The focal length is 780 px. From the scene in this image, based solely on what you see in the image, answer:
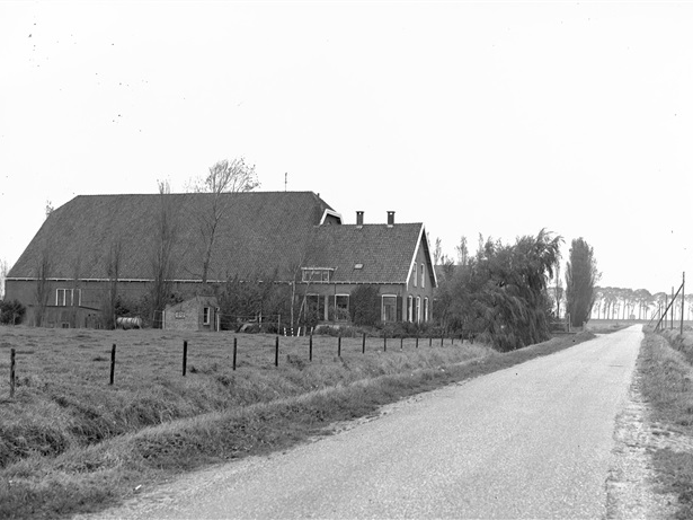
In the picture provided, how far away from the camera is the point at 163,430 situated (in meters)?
11.1

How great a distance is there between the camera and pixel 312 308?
4703 cm

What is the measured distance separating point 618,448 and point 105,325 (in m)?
38.1

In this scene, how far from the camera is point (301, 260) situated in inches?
2003

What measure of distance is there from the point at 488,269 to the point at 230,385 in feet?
115

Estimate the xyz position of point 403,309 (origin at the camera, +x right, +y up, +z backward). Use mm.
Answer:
(3746, -3233, -50821)

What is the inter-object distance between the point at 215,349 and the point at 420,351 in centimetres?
802

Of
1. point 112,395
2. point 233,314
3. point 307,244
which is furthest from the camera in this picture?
point 307,244

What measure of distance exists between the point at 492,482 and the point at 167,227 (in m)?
43.2

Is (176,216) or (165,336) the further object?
(176,216)

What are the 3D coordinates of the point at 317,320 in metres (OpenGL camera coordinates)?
(-1.70, -3.54, -45.28)

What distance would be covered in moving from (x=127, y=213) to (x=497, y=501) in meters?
56.9

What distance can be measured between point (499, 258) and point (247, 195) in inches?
848

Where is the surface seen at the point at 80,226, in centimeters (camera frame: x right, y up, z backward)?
(-2088, 265, -6114)

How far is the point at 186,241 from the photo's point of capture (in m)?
57.3

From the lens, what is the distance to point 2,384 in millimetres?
12121

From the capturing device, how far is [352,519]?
278 inches

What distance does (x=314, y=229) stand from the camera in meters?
56.2

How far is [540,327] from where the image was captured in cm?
5056

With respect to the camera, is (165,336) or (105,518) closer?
(105,518)

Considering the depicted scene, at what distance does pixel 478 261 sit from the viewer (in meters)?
49.2

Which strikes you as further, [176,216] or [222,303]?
[176,216]

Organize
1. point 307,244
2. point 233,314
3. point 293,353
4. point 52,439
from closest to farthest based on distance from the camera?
point 52,439
point 293,353
point 233,314
point 307,244
